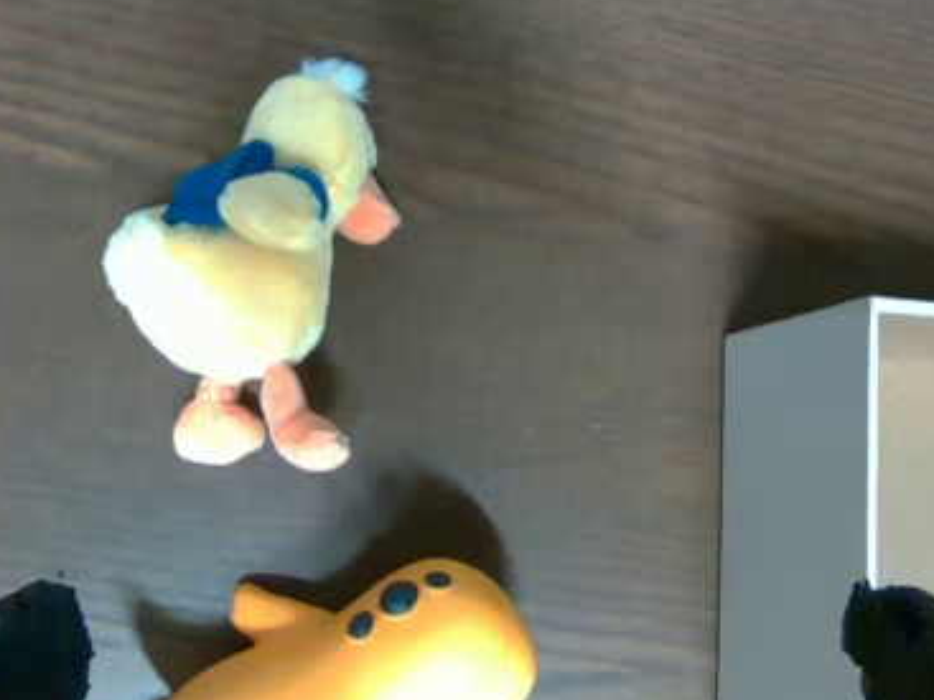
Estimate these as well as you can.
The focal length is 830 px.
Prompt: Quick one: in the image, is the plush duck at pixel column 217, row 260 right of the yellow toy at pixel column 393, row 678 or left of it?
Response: left

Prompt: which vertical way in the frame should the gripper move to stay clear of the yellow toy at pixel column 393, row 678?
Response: up

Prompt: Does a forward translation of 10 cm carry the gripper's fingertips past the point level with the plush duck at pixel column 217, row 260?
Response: no

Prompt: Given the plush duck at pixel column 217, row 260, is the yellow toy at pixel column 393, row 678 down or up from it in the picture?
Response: down

